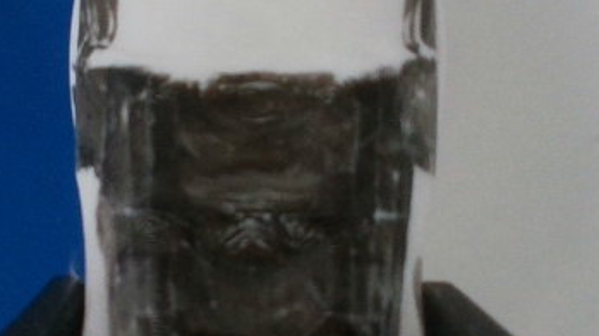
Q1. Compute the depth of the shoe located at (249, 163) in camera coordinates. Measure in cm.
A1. It's about 9 centimeters away.

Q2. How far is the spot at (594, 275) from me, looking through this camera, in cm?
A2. The camera is 25 centimeters from the spot at (594, 275).

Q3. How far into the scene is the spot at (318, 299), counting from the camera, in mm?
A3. I'd say 86 millimeters.

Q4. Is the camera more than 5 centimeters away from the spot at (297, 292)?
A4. yes

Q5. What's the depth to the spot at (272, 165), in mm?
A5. Depth: 87 millimeters.

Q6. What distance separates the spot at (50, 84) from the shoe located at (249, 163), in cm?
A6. Around 12 centimeters, point to point.

